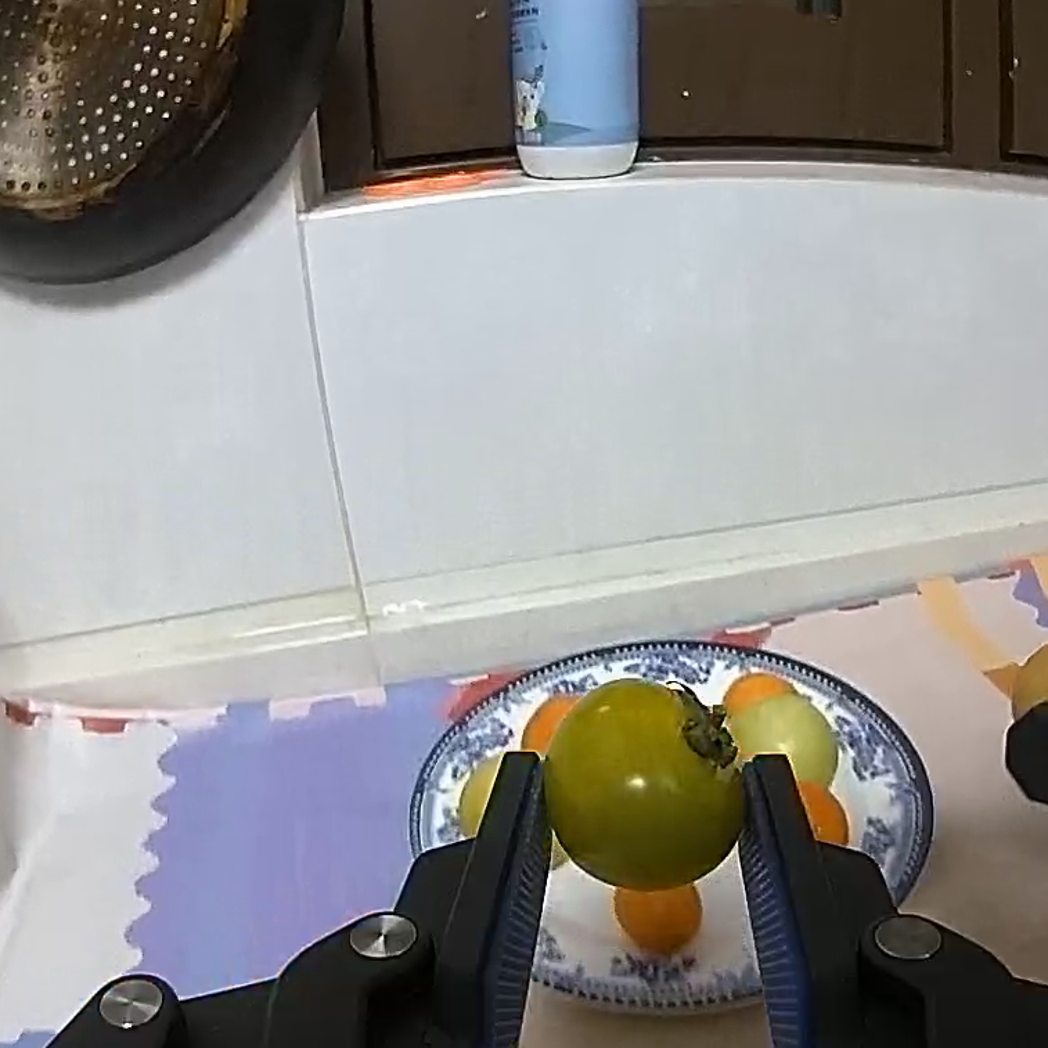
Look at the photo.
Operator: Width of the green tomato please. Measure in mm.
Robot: 26 mm
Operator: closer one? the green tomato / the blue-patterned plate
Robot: the green tomato
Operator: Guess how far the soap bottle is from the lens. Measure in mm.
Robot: 323 mm
